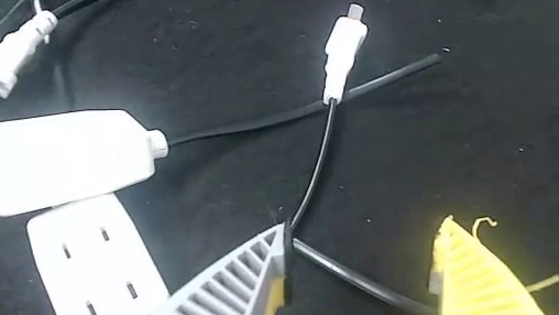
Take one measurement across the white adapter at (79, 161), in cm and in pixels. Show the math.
True size ≈ 3.0 cm
Opposite edges: (73, 113), (84, 199)
Size in the image = √((84 - 73)² + (199 - 113)²) = 87 px
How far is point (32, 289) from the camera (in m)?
0.168
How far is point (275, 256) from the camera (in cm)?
11.6
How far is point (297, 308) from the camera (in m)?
0.178
